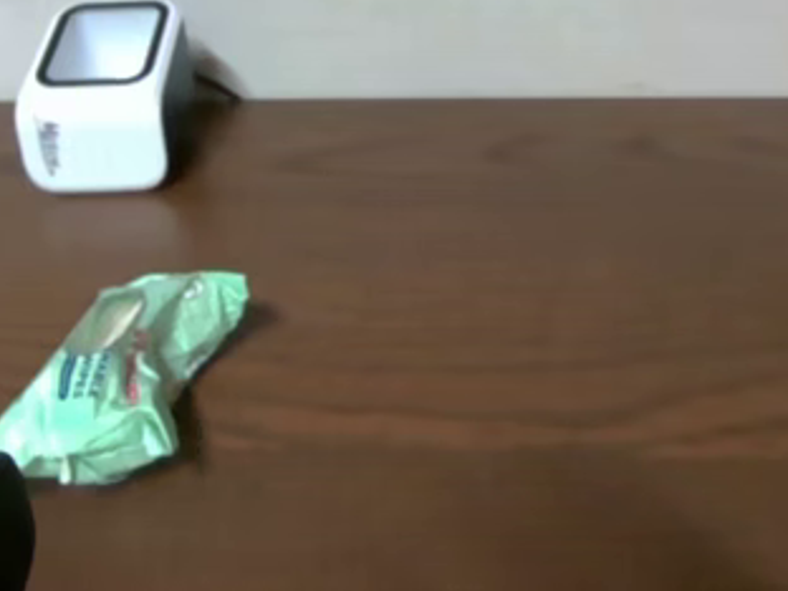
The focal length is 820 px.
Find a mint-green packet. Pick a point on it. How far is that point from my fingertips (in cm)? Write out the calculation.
Where the fingertips would meet: at (430, 525), depth ≈ 9.5 cm
Mint-green packet: at (89, 428), depth ≈ 29.2 cm
Ahead = object depth - fingertip depth = 29.2 - 9.5 = 19.7 cm
Right of the fingertips ≈ -12.2 cm
Down from the fingertips ≈ 3.8 cm
Straight-line distance = sqrt(ahead^2 + right^2 + down^2) = sqrt(19.7^2 + (-12.2)^2 + 3.8^2) = 23.5 cm
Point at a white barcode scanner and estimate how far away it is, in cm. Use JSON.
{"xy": [104, 92], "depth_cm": 48.2}
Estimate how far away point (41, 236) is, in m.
0.470
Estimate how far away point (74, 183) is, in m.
0.503
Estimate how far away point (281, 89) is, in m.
0.631
